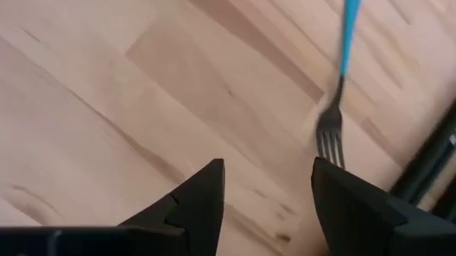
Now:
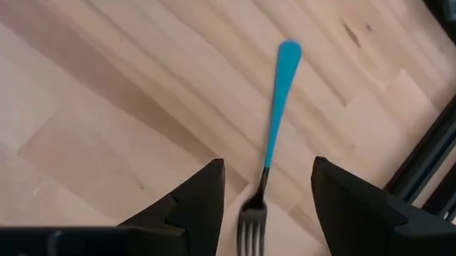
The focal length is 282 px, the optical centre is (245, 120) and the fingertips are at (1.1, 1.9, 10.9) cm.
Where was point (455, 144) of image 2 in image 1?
out of view
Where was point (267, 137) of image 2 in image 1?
[340, 51]
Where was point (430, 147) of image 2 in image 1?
out of view
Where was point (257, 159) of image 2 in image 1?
[332, 72]
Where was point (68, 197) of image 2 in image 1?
[165, 98]
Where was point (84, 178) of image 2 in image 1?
[179, 81]
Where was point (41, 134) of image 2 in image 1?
[143, 39]
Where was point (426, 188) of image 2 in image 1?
out of view
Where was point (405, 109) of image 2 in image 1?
out of view
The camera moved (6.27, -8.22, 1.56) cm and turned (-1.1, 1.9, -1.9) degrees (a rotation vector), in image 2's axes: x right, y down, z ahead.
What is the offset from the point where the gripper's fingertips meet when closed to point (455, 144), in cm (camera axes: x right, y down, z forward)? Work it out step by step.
Same point in image 1: out of view, so can't triangulate
Depth by eye ≈ 28.2 cm
Right of the camera ≈ 21.3 cm
Down from the camera ≈ 2.4 cm
From the fingertips = (right, down, depth) - fingertips = (21.3, 2.4, 28.2) - (1.1, 1.9, 10.9) = (20.2, 0.5, 17.3) cm
Is that point where the fingertips would close? no
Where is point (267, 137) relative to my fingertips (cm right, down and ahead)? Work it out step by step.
Same point in image 1: (340, 51)
Lens distortion: small
Corrected for the turn = (340, 51) rotated by (1.1, -1.9, 1.9) degrees = (332, 49)
Shift in y = 49 - 137 = -88 px
Pixels from centre = 49 - 120 = -71 px
Depth = (focal length × move down - pixels from centre × move ahead) / shift = (282 × (-8.22) - (-71) × 1.56) / (-88) = (-2318.04 - (-110.76)) / (-88) = -2207.28 / (-88) = 25.1 cm
Right of the camera = (x - centre x) × depth / focal length = (267 - 245) × 25.1 / 282 = 2.0 cm
Down from the camera = (y - centre y) × depth / focal length = (137 - 120) × 25.1 / 282 = 1.5 cm
From the fingertips = (right, down, depth) - fingertips = (2.0, 1.5, 25.1) - (1.1, 1.9, 10.9) = (0.9, -0.4, 14.2) cm
Is that point where the fingertips would close? no
